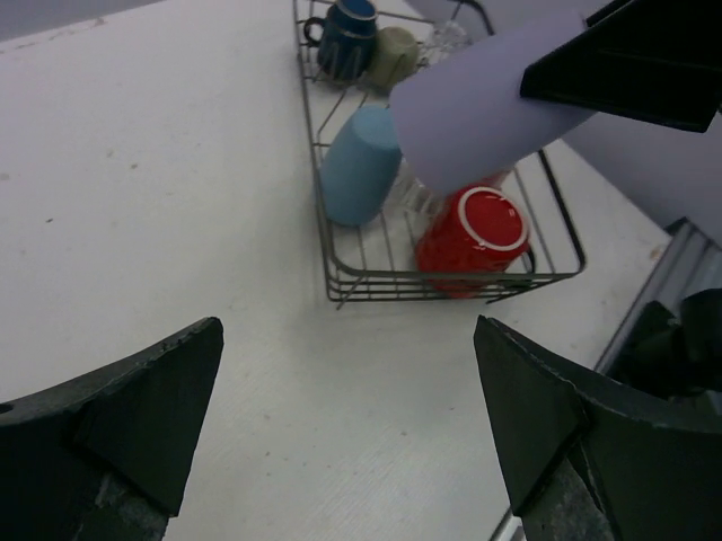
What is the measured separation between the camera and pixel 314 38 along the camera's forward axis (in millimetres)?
583

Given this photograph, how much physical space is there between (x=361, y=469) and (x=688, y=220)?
0.625m

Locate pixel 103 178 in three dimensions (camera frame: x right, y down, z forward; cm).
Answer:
(-25.9, -9.3, 42.6)

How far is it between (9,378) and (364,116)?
35.1 cm

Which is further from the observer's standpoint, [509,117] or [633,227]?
[633,227]

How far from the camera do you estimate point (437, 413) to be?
1.380 feet

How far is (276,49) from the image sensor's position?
580 mm

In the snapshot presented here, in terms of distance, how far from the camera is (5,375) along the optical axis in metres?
0.332

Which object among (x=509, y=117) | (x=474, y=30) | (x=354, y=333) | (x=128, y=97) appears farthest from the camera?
(x=474, y=30)

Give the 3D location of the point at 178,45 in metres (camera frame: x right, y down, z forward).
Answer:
(-0.232, -0.280, 0.532)

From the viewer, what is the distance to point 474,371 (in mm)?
452

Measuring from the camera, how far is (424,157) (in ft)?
0.833

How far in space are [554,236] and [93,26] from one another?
0.618 m

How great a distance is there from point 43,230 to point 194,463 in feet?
0.810

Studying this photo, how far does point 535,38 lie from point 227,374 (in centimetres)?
33.2

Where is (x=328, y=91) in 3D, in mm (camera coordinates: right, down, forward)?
(-51, -237, 569)

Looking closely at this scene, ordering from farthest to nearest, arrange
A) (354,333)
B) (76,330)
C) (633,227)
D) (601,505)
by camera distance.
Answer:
(633,227)
(354,333)
(76,330)
(601,505)

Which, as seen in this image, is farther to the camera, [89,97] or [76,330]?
[89,97]

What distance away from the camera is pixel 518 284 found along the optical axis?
444 mm

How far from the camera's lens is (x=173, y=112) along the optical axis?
486 millimetres

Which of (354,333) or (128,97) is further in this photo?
(128,97)

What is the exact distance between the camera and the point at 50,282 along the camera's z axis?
370mm

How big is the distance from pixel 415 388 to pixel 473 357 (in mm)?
75
